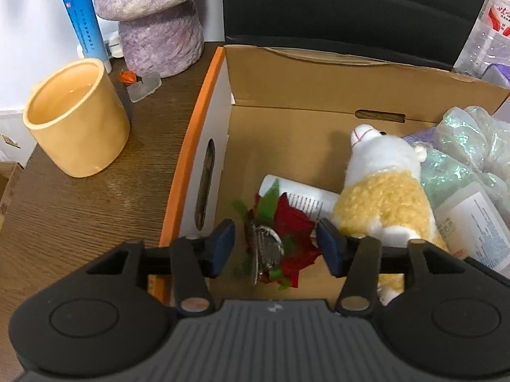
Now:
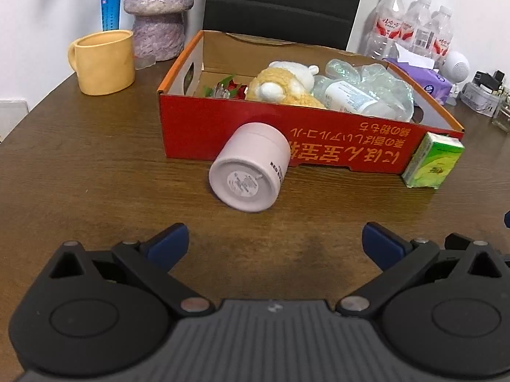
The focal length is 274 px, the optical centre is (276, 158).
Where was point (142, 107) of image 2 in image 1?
[141, 213]
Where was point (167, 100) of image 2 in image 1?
hidden
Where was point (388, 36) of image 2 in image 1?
[503, 32]
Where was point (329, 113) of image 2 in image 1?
hidden
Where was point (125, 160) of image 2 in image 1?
hidden
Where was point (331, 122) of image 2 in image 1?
hidden
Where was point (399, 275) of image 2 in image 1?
on the gripper
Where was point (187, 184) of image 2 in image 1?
out of view
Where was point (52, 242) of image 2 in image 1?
out of view
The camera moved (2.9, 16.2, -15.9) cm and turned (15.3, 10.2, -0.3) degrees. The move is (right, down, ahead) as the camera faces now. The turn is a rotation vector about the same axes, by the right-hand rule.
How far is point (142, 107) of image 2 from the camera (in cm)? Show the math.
Same point in image 1: (141, 213)
Lens distortion: too large to triangulate
Estimated depth ≈ 32.2 cm
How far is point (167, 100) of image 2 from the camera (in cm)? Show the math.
Same point in image 1: hidden, so can't triangulate
Estimated depth ≈ 21.2 cm
